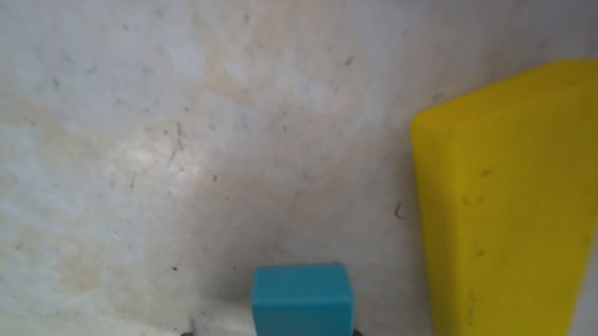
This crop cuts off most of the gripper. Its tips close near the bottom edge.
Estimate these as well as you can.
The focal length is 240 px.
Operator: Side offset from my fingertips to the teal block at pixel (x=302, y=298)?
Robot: 0.8 cm to the right
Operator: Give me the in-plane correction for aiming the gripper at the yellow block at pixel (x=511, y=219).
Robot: 4.8 cm to the right and 6.3 cm up
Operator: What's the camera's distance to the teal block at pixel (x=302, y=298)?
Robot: 6.4 cm
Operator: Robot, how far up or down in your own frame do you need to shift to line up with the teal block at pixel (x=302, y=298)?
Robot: 3.7 cm up
